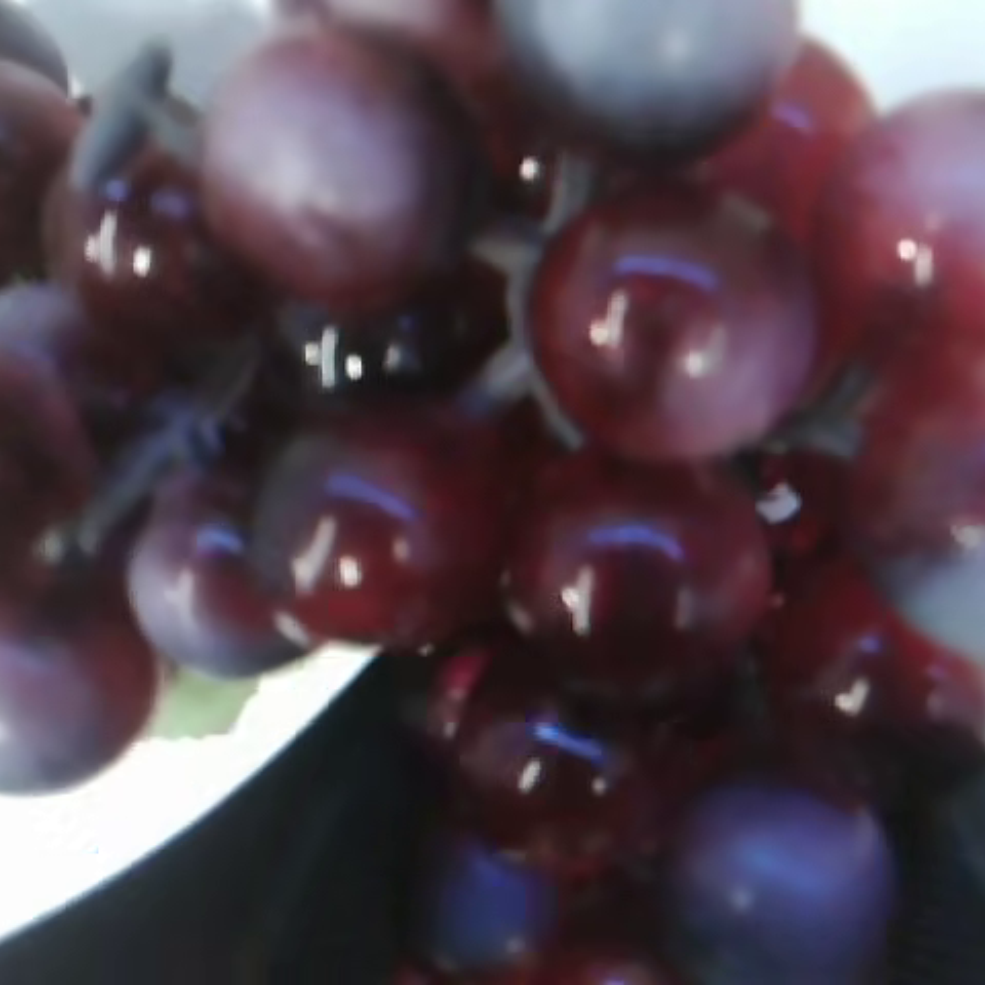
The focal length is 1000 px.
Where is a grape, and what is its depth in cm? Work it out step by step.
Position in the image: (645, 411)
Edges: (526, 322), (819, 322)
Span in pixels = 819 − 526 = 293 px
Physical span ≈ 2.6 cm
Distance from the camera = focal length × physical span ÷ span in pixels = 1000 × 2.6 ÷ 293 = 8.9 cm
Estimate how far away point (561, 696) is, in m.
0.091
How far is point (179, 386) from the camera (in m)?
0.102
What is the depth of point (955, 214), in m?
0.085
